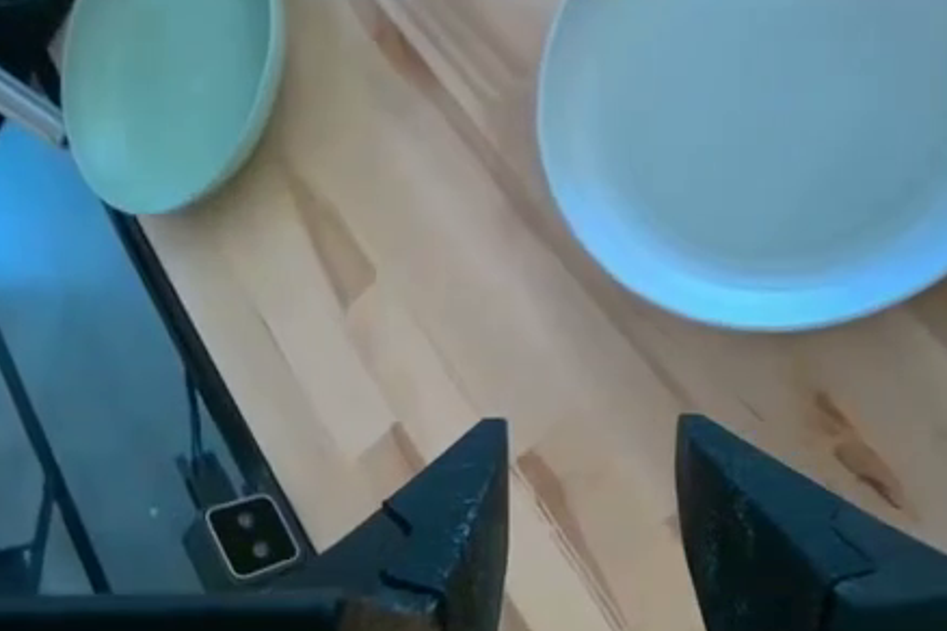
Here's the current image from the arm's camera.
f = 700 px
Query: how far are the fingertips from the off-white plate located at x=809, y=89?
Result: 23.2 cm
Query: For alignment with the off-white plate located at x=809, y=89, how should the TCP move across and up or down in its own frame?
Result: right 10.3 cm and up 4.7 cm
